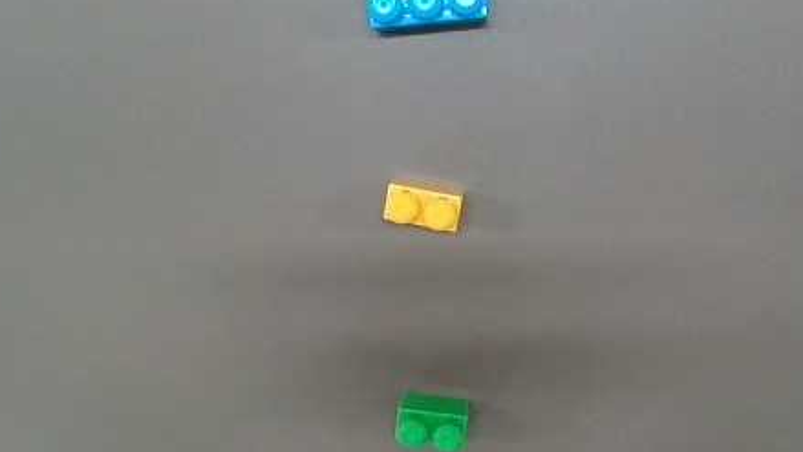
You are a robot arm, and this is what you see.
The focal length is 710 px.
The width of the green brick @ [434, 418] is 4.5 cm.
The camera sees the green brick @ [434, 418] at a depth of 62.9 cm.
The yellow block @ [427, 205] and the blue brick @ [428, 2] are 16.2 cm apart.
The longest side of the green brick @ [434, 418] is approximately 6.5 cm.
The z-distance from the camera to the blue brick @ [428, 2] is 55.2 cm.
